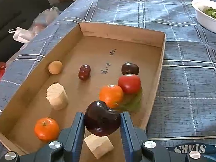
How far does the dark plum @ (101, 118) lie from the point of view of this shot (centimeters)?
Around 11.0 centimeters.
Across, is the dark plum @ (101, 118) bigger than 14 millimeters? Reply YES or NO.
YES.
